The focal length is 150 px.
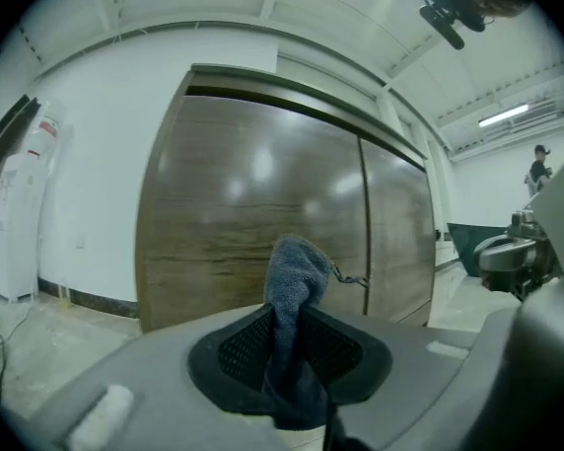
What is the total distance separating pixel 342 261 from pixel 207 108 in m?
0.346

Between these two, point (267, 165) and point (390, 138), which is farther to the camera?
point (390, 138)

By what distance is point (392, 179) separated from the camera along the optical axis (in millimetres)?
320

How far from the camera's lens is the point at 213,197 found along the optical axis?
18.8cm

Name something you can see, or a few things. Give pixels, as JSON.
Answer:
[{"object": "white water dispenser", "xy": [14, 219]}, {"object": "white wall", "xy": [95, 160]}]

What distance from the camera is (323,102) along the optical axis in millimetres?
272

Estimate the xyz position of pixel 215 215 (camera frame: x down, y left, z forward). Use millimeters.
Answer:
(-13, 88, 186)

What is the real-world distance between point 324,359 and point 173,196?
9.00 inches

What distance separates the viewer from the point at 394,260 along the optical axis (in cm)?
29.3

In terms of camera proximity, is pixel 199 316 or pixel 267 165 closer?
pixel 199 316

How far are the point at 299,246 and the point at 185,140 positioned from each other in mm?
219

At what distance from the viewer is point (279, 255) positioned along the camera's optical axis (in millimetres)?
112

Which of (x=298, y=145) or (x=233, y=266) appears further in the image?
(x=298, y=145)

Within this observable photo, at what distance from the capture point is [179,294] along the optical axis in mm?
158

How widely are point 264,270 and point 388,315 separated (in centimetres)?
32.8

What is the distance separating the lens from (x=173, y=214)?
16.7 cm

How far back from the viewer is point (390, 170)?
1.057 ft

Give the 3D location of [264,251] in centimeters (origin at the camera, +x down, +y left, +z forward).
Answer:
(3.6, 2.4, 20.3)
